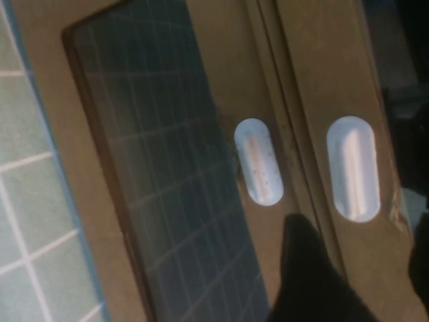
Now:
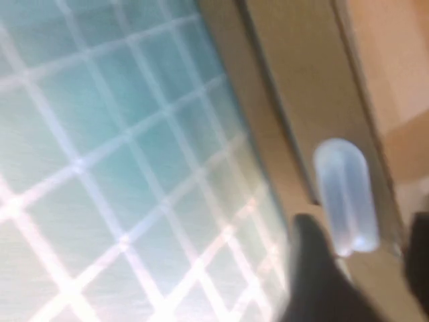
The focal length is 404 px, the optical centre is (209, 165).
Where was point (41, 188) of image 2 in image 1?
out of view
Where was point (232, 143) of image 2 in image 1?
[44, 240]
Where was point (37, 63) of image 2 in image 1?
out of view
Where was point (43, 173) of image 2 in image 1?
out of view
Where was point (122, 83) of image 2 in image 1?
out of view
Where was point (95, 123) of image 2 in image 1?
out of view
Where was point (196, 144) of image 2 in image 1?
out of view
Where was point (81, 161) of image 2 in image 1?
out of view
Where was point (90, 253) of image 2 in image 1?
out of view
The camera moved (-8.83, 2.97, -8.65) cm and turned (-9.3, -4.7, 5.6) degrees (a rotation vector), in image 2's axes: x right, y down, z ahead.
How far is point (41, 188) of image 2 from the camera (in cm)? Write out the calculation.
Same point in image 1: out of view, so can't triangulate
Depth by eye ≈ 19.9 cm
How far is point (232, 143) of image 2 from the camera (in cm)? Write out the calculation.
Same point in image 1: (44, 240)
Lens distortion: small
Corrected for the turn = (44, 240) rotated by (9.3, 4.7, -5.6) degrees = (89, 186)
Parallax in x = 89 - 232 = -143 px
Pixels from centre = 89 - 209 = -120 px
Depth = (focal length · move right - pixels from centre · move ahead) / parallax = (404 · (-8.83) - (-120) · (-8.65)) / (-143) = (-3567.32 - 1038) / (-143) = -4605.32 / (-143) = 32.2 cm
